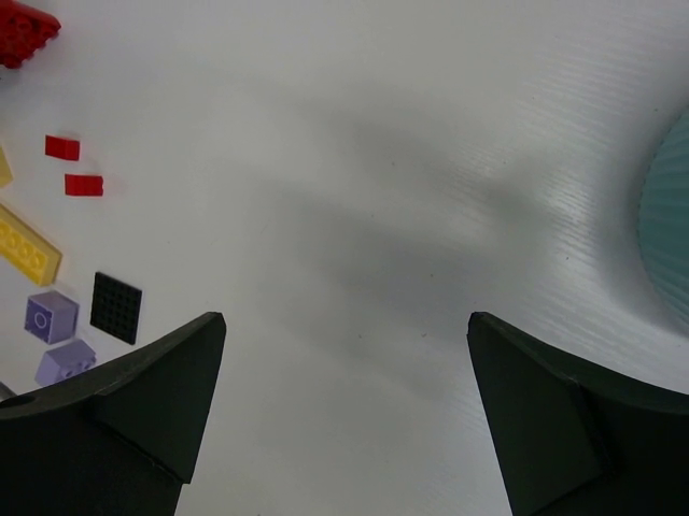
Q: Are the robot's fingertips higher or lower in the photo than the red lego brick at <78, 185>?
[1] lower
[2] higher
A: 1
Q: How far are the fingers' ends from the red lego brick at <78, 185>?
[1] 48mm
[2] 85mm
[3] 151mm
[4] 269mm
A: 4
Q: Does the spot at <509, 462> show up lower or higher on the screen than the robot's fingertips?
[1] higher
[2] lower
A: 2
